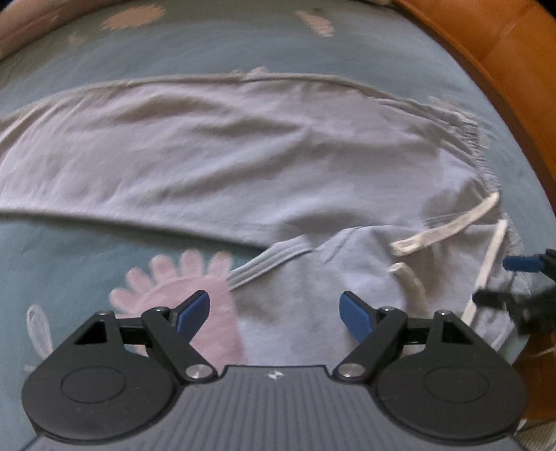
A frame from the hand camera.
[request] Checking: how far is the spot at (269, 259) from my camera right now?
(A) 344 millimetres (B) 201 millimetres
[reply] B
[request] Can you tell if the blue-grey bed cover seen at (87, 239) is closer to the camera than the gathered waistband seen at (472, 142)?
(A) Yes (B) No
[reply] A
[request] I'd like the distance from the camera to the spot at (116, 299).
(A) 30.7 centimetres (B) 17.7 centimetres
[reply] B
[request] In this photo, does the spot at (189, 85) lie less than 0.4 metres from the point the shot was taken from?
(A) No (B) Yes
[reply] B
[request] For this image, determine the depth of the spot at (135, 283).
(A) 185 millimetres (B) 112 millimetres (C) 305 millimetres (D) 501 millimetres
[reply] A
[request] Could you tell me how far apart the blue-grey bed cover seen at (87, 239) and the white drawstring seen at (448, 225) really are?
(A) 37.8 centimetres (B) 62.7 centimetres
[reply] A
